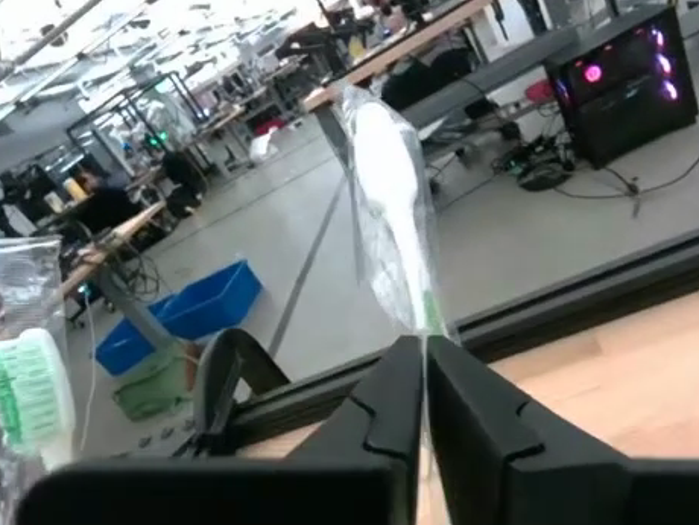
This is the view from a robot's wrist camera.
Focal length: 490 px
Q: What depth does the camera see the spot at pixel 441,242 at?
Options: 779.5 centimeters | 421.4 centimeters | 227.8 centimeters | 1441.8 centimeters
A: 227.8 centimeters
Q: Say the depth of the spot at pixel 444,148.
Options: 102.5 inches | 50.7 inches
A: 102.5 inches
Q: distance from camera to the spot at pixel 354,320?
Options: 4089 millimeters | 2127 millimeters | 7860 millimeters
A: 2127 millimeters
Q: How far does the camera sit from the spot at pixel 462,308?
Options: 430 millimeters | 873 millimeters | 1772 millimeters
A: 1772 millimeters
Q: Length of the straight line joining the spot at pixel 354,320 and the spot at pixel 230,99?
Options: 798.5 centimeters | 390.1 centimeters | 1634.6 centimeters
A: 390.1 centimeters
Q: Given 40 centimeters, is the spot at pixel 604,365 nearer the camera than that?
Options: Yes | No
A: Yes
